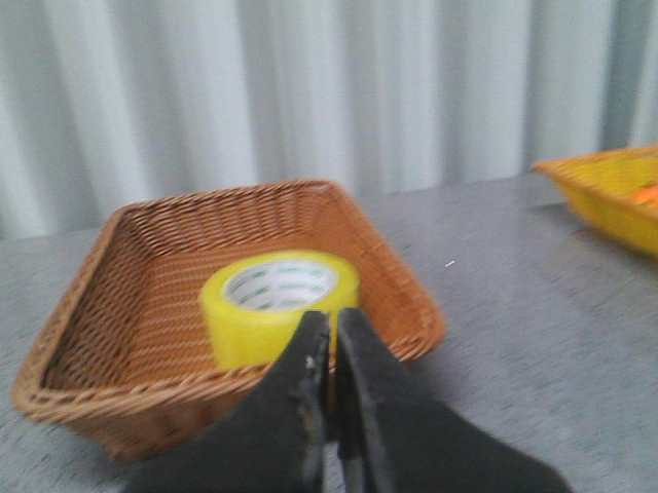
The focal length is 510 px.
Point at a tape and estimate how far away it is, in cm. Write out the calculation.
Pixel: (254, 300)
Endpoints: (206, 320), (358, 289)
Size in the image = sqrt((358 - 206)^2 + (320 - 289)^2) = 155 px
Actual size ≈ 10.3 cm
Distance from the camera = focal length * actual size / size in the image = 510 * 10.3 / 155 = 33.9 cm
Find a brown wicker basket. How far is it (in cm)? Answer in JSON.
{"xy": [119, 369], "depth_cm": 35.7}
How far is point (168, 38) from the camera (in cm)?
65.0
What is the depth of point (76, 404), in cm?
24.9
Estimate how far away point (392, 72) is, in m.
0.721
